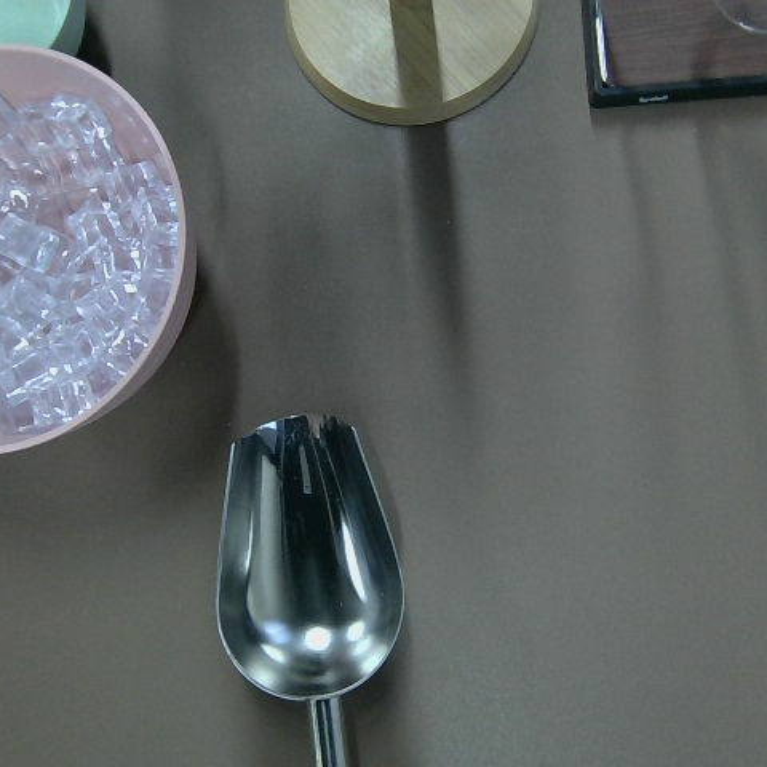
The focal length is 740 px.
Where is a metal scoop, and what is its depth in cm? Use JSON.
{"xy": [309, 566], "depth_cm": 39.2}
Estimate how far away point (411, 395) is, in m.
0.421
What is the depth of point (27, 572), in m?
0.432
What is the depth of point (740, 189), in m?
0.414
